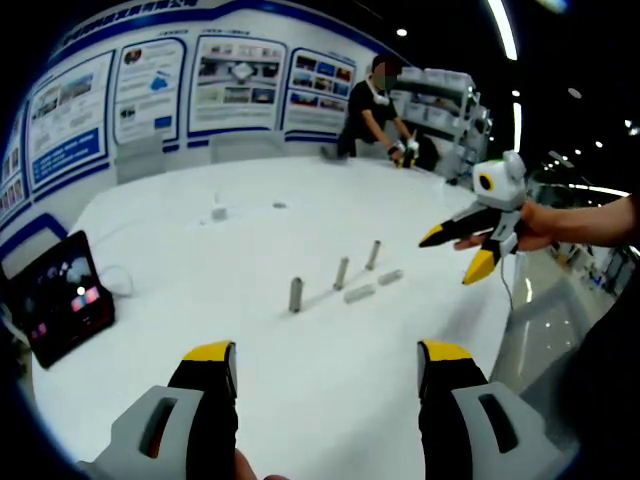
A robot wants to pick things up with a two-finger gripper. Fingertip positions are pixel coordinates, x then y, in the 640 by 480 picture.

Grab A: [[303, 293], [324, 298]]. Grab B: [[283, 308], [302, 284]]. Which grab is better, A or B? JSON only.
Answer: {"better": "B", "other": "finger_hits_object"}

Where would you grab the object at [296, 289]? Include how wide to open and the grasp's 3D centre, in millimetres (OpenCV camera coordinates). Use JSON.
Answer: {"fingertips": [[286, 285], [307, 309]], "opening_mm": 49, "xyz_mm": [-35, 68, 269]}

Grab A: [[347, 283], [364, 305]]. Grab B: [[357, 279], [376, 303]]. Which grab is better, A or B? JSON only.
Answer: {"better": "B", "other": "blocked"}

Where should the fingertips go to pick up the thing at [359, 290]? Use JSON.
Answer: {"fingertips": [[361, 278], [366, 306]]}

